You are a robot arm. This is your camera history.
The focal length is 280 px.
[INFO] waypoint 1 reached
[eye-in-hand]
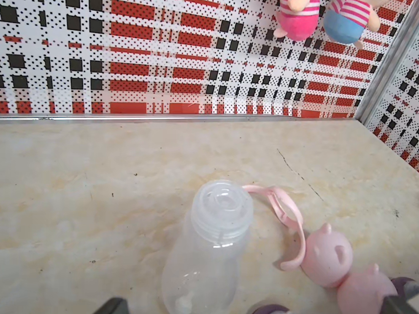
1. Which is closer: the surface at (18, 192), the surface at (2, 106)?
That's the surface at (18, 192).
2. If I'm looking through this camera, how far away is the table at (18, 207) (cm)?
That's 37.2 cm.
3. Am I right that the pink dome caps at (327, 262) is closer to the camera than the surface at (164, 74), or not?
yes
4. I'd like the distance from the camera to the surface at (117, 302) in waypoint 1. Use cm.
Somewhere near 9.6 cm.
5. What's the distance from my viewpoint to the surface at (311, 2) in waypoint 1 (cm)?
That's 46.1 cm.
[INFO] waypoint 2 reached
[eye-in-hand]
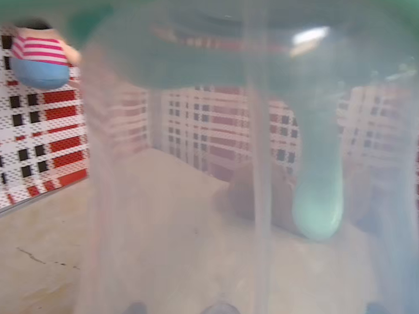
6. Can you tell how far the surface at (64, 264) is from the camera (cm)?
Estimated at 46.0 cm.
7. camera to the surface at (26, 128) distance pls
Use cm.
About 63.8 cm.
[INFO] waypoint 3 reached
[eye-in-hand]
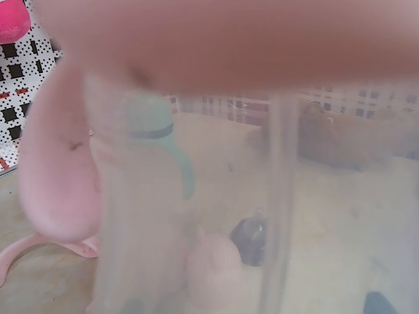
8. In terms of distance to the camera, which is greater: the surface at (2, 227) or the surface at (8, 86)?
That would be the surface at (8, 86).
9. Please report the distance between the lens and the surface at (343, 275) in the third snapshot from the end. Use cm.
Its depth is about 34.5 cm.
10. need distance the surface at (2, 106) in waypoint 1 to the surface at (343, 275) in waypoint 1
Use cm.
Around 58.7 cm, point to point.
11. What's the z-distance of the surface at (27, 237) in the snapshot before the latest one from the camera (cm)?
Depth: 51.6 cm.
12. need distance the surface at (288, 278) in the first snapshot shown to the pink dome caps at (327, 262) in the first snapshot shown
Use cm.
It comes to 5.3 cm.
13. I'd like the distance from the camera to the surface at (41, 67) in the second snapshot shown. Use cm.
Looks like 52.6 cm.
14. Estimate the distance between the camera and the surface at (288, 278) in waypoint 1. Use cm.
About 35.2 cm from the camera.
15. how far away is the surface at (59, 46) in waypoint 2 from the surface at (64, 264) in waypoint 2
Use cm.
That's roughly 33.9 cm.
